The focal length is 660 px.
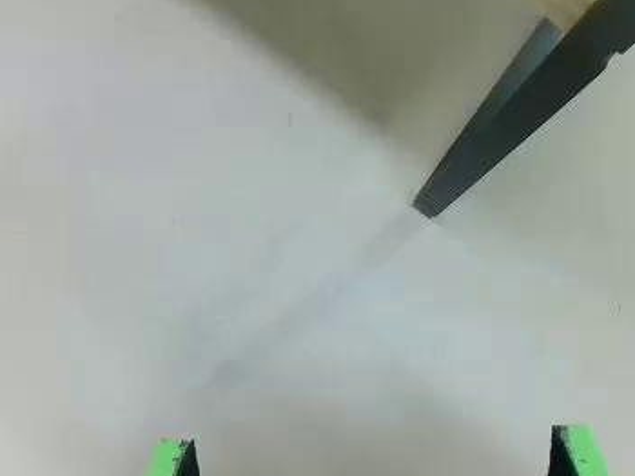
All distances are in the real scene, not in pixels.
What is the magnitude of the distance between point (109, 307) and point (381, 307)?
110 millimetres

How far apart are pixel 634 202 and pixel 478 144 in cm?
13.9

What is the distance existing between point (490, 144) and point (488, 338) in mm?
109

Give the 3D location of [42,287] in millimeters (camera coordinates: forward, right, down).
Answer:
(251, -112, 20)

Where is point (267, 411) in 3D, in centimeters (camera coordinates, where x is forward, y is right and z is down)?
(25.0, -2.0, 6.8)

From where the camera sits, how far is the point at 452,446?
254 millimetres

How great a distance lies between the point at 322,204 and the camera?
0.875 feet

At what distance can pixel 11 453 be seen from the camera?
0.781 ft

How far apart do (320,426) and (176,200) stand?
10.7 cm

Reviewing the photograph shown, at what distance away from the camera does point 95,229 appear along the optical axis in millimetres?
257

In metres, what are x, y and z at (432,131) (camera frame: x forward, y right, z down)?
(0.276, 0.049, -0.046)

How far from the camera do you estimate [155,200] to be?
26.1 centimetres

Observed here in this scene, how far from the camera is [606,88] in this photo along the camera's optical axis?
0.949ft

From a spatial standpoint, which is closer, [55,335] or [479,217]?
[55,335]

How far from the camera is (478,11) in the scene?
11.41 inches

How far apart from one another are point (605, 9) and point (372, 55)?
181 millimetres

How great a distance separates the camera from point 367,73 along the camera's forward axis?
0.279 meters

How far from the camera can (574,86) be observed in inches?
5.26

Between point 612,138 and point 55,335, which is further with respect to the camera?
point 612,138

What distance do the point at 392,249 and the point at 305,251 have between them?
3.6cm
